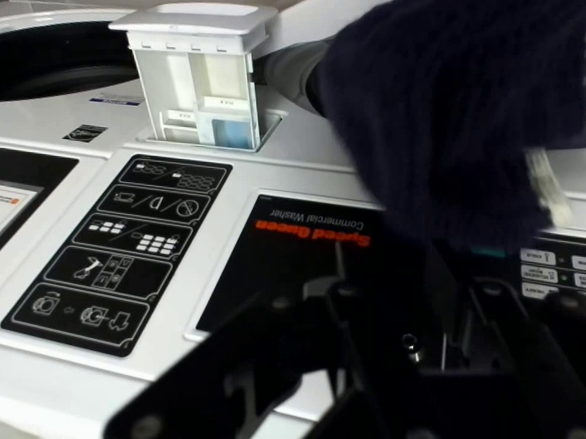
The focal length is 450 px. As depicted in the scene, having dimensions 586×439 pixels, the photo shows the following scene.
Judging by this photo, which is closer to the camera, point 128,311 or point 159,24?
point 128,311

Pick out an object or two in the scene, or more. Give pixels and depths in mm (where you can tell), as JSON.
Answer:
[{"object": "round metal lock", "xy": [410, 342]}, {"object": "printed panel", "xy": [122, 253], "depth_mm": 370}]

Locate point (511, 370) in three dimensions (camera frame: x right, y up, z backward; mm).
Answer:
(43, -30, -87)

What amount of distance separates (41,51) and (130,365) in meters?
0.94

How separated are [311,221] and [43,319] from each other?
214 mm

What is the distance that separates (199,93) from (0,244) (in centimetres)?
23.2

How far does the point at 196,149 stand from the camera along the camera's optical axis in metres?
0.47

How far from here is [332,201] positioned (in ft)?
1.26

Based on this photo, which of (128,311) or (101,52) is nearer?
(128,311)

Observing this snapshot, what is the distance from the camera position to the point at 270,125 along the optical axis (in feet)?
1.65

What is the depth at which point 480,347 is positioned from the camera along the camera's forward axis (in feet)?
0.38

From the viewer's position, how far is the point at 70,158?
49.4cm

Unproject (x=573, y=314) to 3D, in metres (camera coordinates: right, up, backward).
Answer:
(0.071, -0.024, -0.112)

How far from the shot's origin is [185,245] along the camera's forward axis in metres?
0.37

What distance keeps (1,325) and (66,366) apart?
0.07 meters

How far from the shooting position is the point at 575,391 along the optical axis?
7.8 cm

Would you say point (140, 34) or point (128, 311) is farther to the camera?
point (140, 34)

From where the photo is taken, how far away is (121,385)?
293mm
